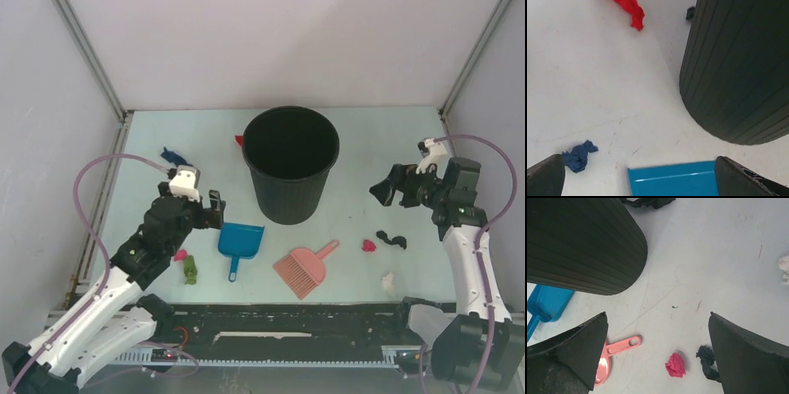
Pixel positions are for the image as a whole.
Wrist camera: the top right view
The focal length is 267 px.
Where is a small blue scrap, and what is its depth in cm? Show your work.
Location: (579, 156)
Edges: (575, 145), (586, 165)
Apparent size = sqrt((586 - 575)^2 + (165 - 145)^2) = 23 px
Physical size: about 3.0 cm
Distance from the camera = focal length * physical size / apparent size = 267 * 3.0 / 23 = 34.8 cm
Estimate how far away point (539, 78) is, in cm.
38.4
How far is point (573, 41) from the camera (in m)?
0.41
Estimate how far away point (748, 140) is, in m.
0.34
